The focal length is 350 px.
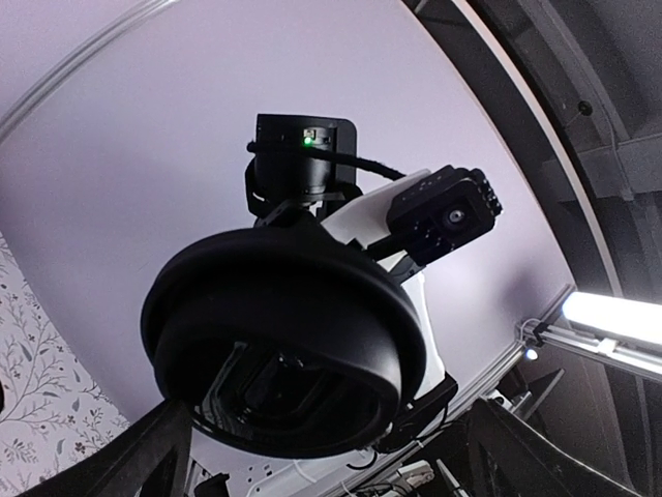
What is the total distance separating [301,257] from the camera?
7.9cm

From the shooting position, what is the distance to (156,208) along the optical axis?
562mm

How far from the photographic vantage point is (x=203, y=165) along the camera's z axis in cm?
57.7

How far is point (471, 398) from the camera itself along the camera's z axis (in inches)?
25.89

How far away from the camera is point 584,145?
186.3cm

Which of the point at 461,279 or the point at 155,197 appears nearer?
the point at 155,197

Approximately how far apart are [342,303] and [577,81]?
2445 mm

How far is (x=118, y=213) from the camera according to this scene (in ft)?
1.799

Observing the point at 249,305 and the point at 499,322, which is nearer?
the point at 249,305

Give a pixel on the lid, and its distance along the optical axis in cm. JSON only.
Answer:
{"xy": [283, 342], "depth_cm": 7.0}

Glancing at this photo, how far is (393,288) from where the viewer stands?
0.281ft

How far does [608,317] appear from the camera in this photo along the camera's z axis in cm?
45.8

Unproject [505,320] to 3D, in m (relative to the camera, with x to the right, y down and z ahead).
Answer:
(0.384, 0.167, 0.687)

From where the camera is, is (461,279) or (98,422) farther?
(461,279)

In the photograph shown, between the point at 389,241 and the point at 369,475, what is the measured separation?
66.2 centimetres

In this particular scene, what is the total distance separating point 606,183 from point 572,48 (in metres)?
0.895

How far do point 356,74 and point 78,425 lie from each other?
0.765 metres

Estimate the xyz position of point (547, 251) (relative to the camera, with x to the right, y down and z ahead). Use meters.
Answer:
(0.507, 0.018, 0.707)
